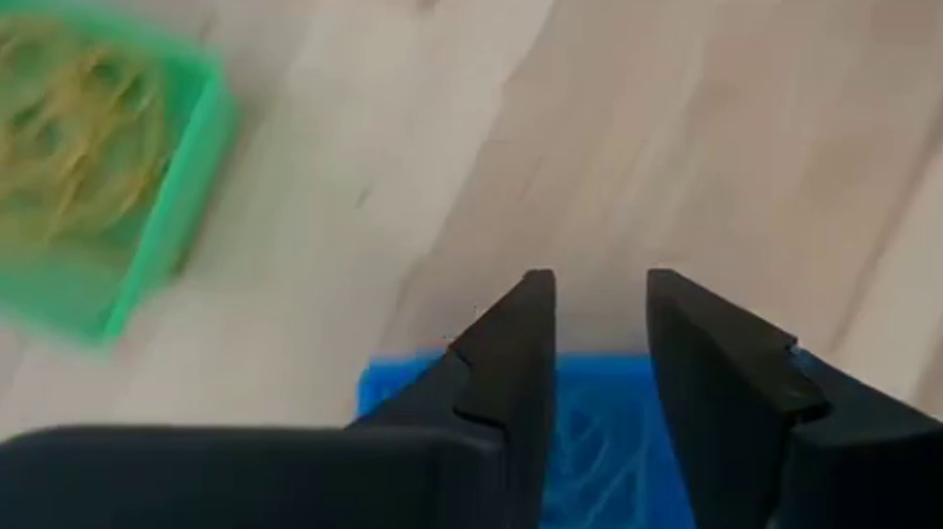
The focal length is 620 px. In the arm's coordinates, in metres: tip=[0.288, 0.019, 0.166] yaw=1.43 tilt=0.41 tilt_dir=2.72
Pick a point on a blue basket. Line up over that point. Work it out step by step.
Blue basket: pixel (616, 491)
Spot straight below the gripper: (521, 258)
Error right in the image ≈ 0.041 m
Error up in the image ≈ -0.101 m
Image right, in the arm's axes = (cos(yaw), sin(yaw)) = (cos(1.43), sin(1.43)) = (0.140, 0.990)
Image up, in the arm's axes = (-sin(yaw), cos(yaw)) = (-0.990, 0.140)
Move = error right × image right + error up × image up = 0.041 × (0.140, 0.990) + (-0.101) × (-0.990, 0.140) = (0.106, 0.026) m
Goal = tip + move = (0.288, 0.019) + (0.106, 0.026) = (0.394, 0.045) m
Length of the move = √(0.106² + 0.026²) = 0.109 m
Lined up before the move (within 0.02 m)? 0.109 ≥ 0.02, so no
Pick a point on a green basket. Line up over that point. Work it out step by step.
Green basket: pixel (73, 292)
Spot straight below the gripper: (521, 258)
Error right in the image ≈ -0.180 m
Error up in the image ≈ -0.012 m
Image right, in the arm's axes = (cos(yaw), sin(yaw)) = (cos(1.43), sin(1.43)) = (0.140, 0.990)
Image up, in the arm's axes = (-sin(yaw), cos(yaw)) = (-0.990, 0.140)
Move = error right × image right + error up × image up = -0.180 × (0.140, 0.990) + (-0.012) × (-0.990, 0.140) = (-0.013, -0.180) m
Goal = tip + move = (0.288, 0.019) + (-0.013, -0.180) = (0.275, -0.161) m
Length of the move = √((-0.013)² + (-0.180)²) = 0.180 m
Lined up before the move (within 0.02 m)? 0.180 ≥ 0.02, so no
